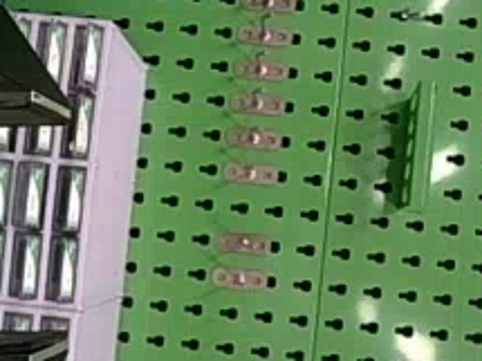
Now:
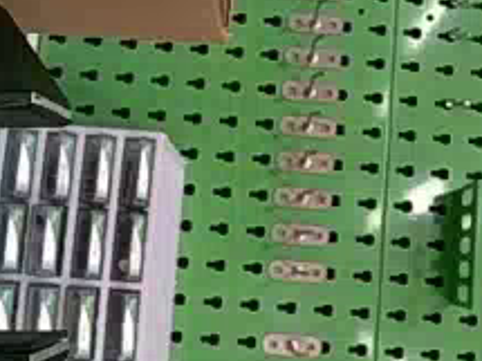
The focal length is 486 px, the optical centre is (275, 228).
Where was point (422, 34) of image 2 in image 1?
out of view
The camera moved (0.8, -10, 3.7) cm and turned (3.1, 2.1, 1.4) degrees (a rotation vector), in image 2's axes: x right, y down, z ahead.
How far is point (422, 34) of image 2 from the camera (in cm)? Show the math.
In image 1: out of view, so can't triangulate
Depth by eye ~ 76.4 cm
